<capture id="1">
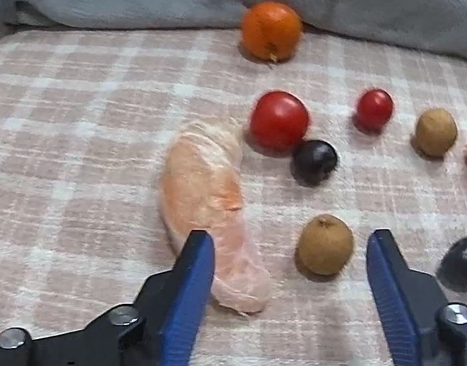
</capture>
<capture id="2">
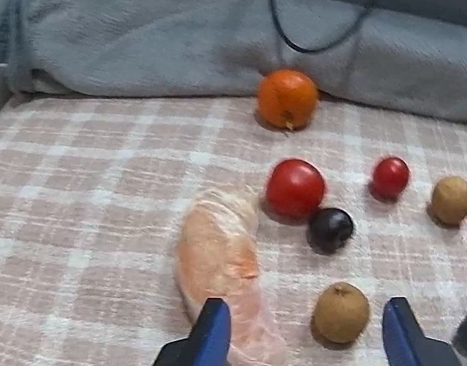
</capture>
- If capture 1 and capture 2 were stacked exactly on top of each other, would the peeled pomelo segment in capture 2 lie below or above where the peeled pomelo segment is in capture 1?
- Below
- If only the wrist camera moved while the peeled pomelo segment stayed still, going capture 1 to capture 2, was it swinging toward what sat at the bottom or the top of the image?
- The top
